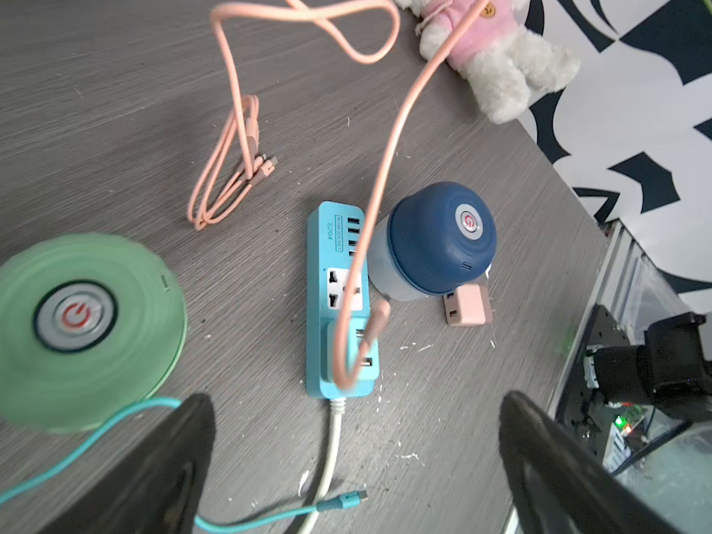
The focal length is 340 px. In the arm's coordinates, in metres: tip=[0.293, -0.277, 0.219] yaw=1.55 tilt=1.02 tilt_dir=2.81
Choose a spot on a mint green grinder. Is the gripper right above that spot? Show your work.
Mint green grinder: at (72, 333)
Spot straight below the gripper: (232, 409)
Gap right in the image ≈ -0.087 m
Gap up in the image ≈ 0.027 m
Image right, in the arm's axes = (cos(yaw), sin(yaw)) = (cos(1.55), sin(1.55)) = (0.021, 1.000)
Image up, in the arm's axes = (-sin(yaw), cos(yaw)) = (-1.000, 0.021)
Move = gap right × image right + gap up × image up = -0.087 × (0.021, 1.000) + 0.027 × (-1.000, 0.021) = (-0.029, -0.086) m
Target = tip + move = (0.293, -0.277) + (-0.029, -0.086) = (0.264, -0.363) m
Distance to move = √((-0.029)² + (-0.086)²) = 0.091 m
Lined up (within 0.02 m)? 0.091 ≥ 0.02, so no
